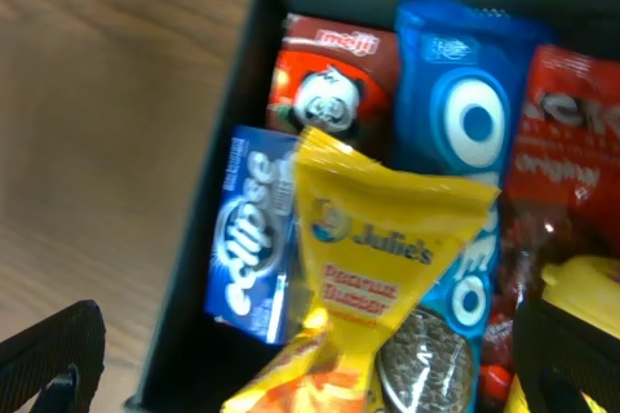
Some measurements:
> What lateral and vertical jog brings the TCP onto the line toward the red bag at pixel x=585, y=169? Reply in plain English.
Move the gripper 0.107 m to the right and 0.009 m up.
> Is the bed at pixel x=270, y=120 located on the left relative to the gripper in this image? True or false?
This photo doesn't show any bed.
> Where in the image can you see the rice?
I can't see the rice here.
> Which way to the blue Oreo pack at pixel x=469, y=116 from the tool tip, left or right? Reply in plain English.
Hmm, right.
